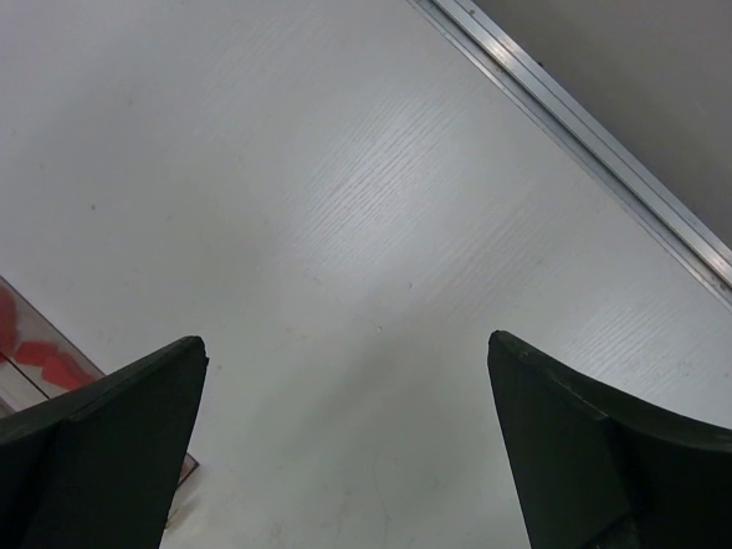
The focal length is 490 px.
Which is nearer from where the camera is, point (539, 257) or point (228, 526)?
point (539, 257)

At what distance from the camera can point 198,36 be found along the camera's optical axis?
1.154 ft

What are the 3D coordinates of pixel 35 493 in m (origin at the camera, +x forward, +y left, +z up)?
(0.072, 0.050, -0.033)

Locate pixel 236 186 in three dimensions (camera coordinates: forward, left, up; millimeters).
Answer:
(356, 94, 63)

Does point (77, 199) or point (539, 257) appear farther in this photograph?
point (77, 199)

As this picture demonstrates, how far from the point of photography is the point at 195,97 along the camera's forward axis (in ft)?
1.163

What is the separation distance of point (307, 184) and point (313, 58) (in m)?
0.088

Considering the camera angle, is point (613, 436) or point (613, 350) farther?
point (613, 350)

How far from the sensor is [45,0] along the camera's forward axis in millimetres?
358

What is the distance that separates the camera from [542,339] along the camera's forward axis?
0.346m

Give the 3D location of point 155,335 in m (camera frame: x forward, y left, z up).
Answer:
(0.368, 0.159, -0.047)

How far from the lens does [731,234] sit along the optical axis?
332mm

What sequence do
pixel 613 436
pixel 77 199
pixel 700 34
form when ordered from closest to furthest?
pixel 613 436
pixel 700 34
pixel 77 199

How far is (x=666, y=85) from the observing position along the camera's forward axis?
318mm

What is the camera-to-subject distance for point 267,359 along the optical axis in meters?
0.362

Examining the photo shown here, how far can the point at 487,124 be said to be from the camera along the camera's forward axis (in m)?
0.340

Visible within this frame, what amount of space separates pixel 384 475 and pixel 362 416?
0.047 meters

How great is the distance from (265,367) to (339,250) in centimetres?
10.3

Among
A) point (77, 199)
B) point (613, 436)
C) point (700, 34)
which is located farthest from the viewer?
point (77, 199)

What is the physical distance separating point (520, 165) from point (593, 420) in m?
0.285

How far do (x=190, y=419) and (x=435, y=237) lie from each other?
0.242 metres

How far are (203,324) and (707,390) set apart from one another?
0.362 m

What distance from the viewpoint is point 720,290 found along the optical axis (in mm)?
338
